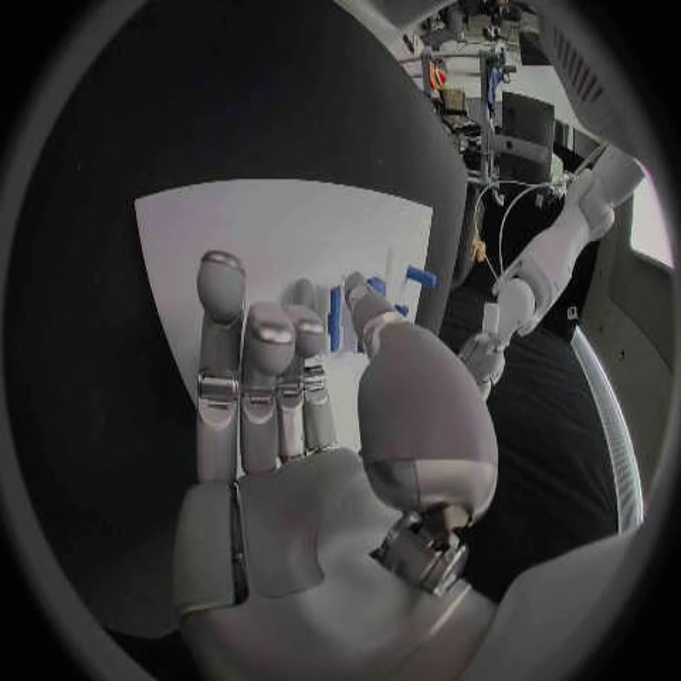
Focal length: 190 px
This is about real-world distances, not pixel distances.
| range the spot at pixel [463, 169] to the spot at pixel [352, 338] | 56.3 cm |
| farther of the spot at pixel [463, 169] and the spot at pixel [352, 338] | The spot at pixel [463, 169] |
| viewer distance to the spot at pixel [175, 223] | 6.9 cm |
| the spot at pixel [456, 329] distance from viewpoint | 165.4 cm |
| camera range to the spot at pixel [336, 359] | 20.7 cm |
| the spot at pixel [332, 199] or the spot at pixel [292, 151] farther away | The spot at pixel [332, 199] |
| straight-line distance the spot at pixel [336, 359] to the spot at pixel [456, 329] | 187.5 cm |
